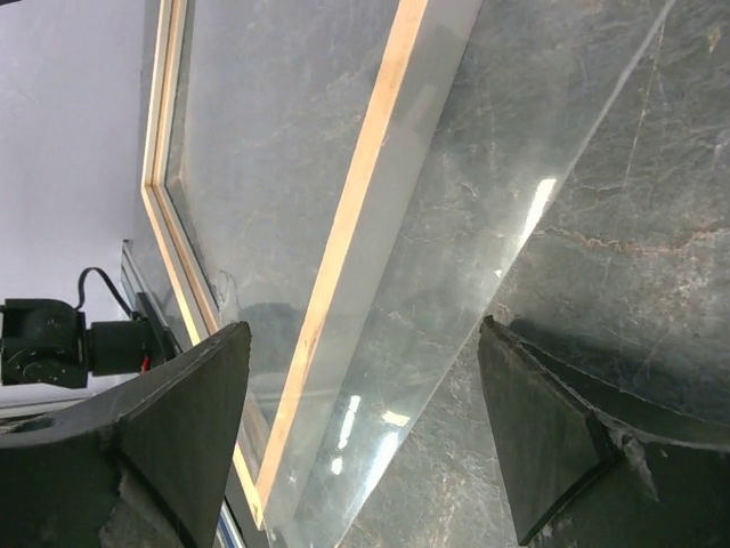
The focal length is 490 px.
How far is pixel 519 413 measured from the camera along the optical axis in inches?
4.21

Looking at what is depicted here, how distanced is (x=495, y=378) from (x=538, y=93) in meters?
0.080

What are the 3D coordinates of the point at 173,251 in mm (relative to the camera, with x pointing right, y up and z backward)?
(-178, 21, -461)

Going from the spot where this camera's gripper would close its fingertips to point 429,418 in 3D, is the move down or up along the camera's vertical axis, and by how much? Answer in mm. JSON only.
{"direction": "down", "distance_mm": 34}

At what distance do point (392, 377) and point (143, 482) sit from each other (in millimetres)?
126

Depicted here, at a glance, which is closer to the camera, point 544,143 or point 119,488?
point 119,488

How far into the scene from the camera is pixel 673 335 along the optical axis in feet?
0.352

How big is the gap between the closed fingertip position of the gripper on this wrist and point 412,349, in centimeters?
4.1

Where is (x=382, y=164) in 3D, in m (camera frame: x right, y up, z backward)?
(0.006, 0.037, -0.170)

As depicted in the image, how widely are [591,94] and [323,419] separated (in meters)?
0.183

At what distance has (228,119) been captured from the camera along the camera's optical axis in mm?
364

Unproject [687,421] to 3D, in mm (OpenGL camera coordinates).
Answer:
(49, -22, -73)

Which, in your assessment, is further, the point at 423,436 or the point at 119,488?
the point at 423,436

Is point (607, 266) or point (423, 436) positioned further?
point (423, 436)

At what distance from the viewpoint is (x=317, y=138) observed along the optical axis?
9.73 inches

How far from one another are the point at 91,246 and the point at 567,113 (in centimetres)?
84.4

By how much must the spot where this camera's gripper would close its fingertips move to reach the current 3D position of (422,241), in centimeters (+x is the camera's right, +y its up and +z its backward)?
(2.1, 2.9, -3.0)

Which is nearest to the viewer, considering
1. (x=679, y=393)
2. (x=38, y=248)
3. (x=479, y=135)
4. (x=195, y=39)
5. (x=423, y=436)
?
(x=679, y=393)

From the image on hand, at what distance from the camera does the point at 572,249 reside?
0.128 metres

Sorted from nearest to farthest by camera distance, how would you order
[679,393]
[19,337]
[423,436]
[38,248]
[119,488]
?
[119,488] < [679,393] < [423,436] < [19,337] < [38,248]

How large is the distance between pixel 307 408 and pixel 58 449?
17.8 centimetres

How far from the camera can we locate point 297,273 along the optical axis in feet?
0.875

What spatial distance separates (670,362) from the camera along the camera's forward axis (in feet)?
0.354

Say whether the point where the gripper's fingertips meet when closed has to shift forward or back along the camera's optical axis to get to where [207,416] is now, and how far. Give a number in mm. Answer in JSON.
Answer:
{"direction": "back", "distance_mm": 43}

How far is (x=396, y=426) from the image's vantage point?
0.630 feet

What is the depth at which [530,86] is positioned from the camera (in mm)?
140

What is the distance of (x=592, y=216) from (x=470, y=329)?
54mm
